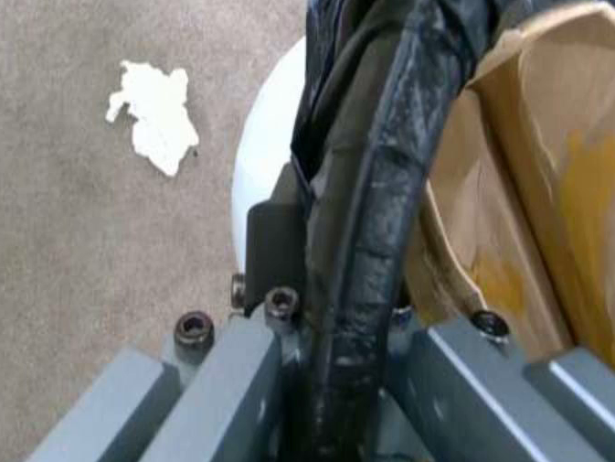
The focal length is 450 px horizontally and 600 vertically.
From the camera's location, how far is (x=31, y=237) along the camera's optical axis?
420 mm

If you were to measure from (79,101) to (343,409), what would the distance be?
1.589 feet

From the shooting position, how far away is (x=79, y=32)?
48.1 cm

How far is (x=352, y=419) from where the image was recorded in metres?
0.080

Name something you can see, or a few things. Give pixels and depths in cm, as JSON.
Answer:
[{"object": "white tissue", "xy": [154, 116], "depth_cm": 50.0}]

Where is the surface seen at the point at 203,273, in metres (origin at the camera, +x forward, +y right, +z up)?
(0.517, -0.122, -0.036)

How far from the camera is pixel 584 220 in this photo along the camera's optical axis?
135 millimetres

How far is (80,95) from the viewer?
0.469 meters

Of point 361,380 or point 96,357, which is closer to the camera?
point 361,380

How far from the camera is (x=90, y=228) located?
0.452 meters

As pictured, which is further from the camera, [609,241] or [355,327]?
[609,241]

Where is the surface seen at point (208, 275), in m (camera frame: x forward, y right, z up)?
(0.519, -0.116, -0.038)

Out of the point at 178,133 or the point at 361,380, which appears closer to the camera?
the point at 361,380

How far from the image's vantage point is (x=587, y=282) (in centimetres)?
13.8

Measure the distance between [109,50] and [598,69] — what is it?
50.1cm

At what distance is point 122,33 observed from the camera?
0.509 m

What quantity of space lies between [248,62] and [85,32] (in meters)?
0.214

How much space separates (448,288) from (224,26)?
1.781 feet
